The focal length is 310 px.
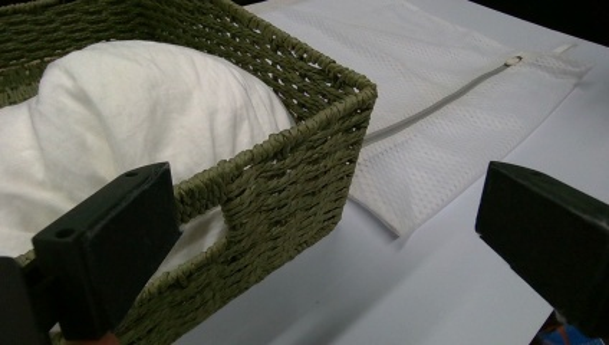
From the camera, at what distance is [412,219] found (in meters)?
0.249

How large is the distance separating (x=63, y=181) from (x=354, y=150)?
5.56 inches

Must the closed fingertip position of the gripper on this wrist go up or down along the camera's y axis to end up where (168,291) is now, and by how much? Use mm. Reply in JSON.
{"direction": "down", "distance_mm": 47}

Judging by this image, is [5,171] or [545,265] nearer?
[545,265]

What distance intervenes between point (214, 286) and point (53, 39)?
0.362 metres

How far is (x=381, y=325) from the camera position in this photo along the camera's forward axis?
0.194 meters

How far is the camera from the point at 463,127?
0.329 m

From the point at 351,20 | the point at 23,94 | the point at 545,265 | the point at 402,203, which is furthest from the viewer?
the point at 351,20

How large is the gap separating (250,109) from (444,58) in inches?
14.07

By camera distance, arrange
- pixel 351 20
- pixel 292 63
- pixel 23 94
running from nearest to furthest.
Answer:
pixel 292 63
pixel 23 94
pixel 351 20

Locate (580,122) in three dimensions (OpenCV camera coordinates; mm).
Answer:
(311, -56, 348)

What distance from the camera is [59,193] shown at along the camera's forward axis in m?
0.129

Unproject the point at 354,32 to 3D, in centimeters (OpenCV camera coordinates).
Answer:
(7.4, -21.0, 46.6)

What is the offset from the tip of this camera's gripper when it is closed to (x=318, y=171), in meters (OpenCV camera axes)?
(-0.002, -0.008, 0.056)

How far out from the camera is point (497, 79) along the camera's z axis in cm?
39.8

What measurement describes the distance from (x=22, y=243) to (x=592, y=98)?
1.806 ft

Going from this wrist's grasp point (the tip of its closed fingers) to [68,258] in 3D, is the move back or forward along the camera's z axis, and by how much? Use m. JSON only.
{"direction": "back", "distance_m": 0.058}

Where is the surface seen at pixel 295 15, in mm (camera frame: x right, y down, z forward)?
(-16, -254, 502)

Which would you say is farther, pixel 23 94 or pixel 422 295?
pixel 23 94

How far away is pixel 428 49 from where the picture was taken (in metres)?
0.440

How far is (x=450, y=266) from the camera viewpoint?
22.3cm

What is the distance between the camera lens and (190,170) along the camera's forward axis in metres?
0.148

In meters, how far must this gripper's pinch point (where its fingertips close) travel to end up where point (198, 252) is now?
0.077

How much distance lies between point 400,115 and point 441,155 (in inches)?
2.56

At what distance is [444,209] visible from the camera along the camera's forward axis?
0.844 ft

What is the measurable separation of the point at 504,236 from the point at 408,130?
0.254 meters

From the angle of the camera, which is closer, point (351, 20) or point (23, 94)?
point (23, 94)
